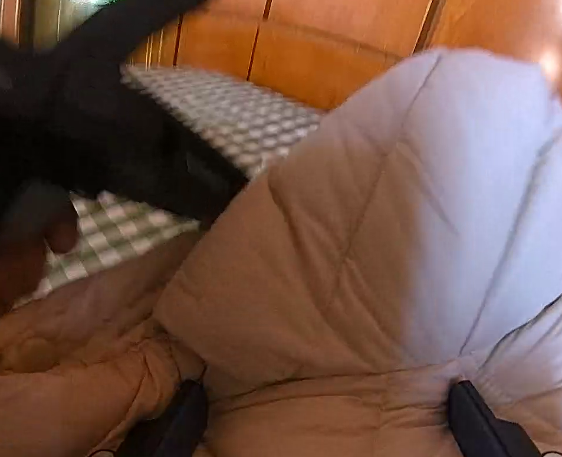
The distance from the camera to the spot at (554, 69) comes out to 369 mm.
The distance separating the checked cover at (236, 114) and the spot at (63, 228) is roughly 422 mm.
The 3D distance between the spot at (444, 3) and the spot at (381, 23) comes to 119 mm.
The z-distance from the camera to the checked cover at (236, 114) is 502 mm.
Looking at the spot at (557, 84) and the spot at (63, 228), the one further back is the spot at (557, 84).
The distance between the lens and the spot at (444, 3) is 445 mm.
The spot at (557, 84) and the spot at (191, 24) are 860 mm apart.
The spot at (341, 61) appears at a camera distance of 610 mm.
